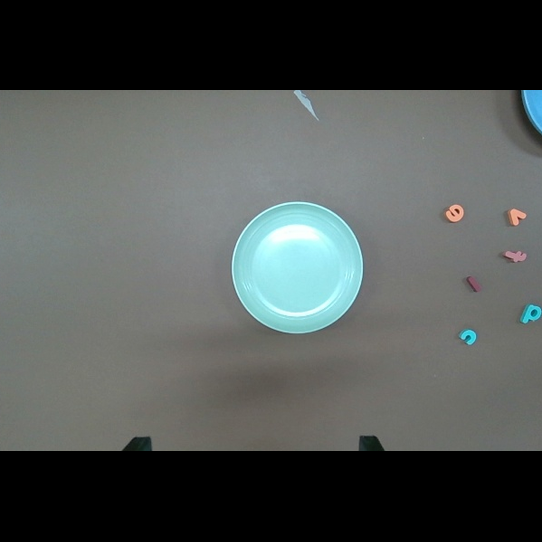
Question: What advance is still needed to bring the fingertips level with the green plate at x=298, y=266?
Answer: 39.1 cm

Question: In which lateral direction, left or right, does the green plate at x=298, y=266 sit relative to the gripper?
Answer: right

